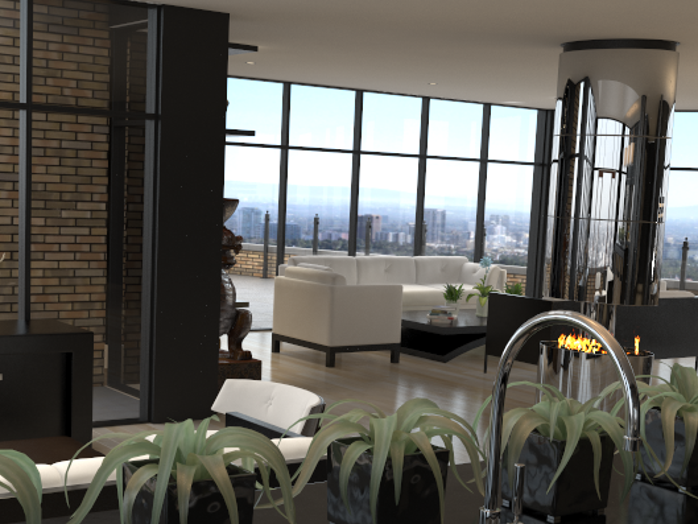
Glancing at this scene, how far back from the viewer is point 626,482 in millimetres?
2045

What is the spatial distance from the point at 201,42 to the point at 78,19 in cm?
82

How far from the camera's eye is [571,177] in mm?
8453

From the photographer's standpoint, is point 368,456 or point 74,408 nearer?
point 368,456

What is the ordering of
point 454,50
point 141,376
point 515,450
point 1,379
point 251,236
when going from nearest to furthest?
point 515,450
point 1,379
point 141,376
point 454,50
point 251,236

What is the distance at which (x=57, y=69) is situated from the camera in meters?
7.29

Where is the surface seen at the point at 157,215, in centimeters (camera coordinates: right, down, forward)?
(-125, -30, 766)

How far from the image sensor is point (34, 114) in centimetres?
723

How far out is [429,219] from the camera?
46.9 ft

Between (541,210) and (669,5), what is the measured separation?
28.2ft

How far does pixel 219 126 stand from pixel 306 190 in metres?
5.35

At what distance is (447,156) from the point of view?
566 inches

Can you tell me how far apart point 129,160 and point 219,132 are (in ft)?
2.11

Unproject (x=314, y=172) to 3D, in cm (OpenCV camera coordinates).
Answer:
(-39, -100, 1325)

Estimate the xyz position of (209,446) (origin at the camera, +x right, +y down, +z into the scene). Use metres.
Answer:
(-0.21, 0.28, 1.76)

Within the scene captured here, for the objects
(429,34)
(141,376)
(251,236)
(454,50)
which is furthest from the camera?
(251,236)

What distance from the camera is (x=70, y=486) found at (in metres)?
3.32

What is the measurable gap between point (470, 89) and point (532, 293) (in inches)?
142

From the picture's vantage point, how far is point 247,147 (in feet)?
41.7

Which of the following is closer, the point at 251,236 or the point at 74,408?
the point at 74,408

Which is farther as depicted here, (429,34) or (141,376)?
(429,34)

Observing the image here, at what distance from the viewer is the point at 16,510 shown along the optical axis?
10.5ft

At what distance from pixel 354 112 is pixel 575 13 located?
6.45m
